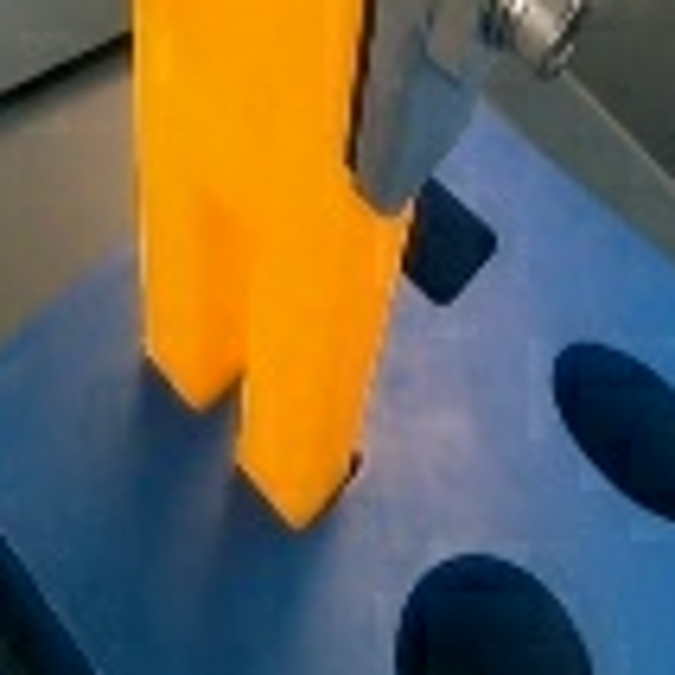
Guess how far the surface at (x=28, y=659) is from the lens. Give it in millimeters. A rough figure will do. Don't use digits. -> two hundred forty-five millimetres
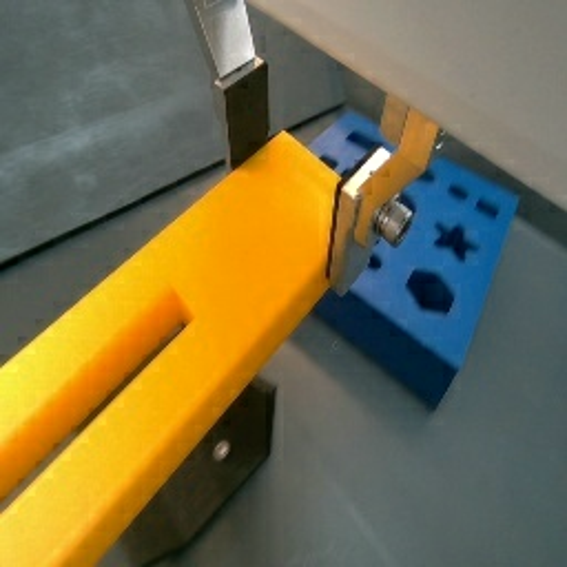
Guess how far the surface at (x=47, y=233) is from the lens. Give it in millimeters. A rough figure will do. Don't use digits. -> three hundred sixty-eight millimetres
